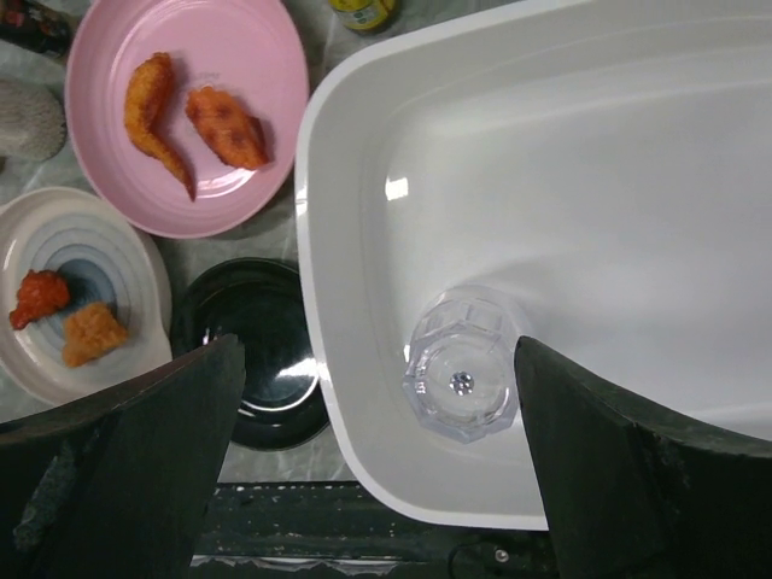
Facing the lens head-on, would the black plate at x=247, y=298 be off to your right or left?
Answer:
right
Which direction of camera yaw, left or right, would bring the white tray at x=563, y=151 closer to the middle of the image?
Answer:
right
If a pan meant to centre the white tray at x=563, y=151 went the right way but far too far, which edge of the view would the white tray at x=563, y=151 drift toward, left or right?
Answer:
left
